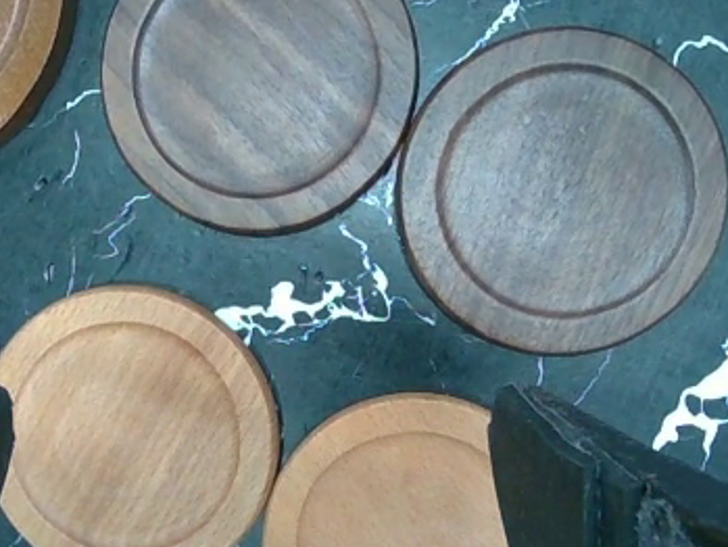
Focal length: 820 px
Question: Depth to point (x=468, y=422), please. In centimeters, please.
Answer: About 23.4 cm from the camera.

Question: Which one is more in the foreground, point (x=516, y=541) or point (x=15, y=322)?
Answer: Going with point (x=516, y=541).

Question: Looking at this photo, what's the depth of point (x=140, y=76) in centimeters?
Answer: 23.0 cm or so.

